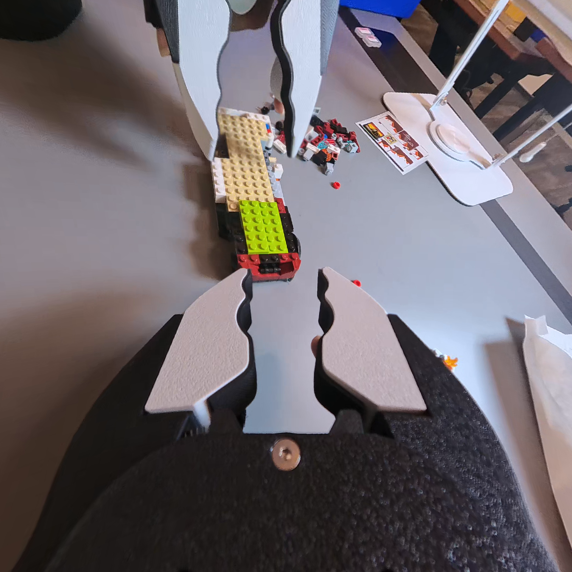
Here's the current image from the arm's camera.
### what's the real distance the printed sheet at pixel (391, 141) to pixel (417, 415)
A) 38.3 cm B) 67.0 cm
A

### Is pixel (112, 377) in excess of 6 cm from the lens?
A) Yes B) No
A

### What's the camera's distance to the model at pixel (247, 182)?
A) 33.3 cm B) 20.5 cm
B

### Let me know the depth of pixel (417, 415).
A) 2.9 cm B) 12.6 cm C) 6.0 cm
C

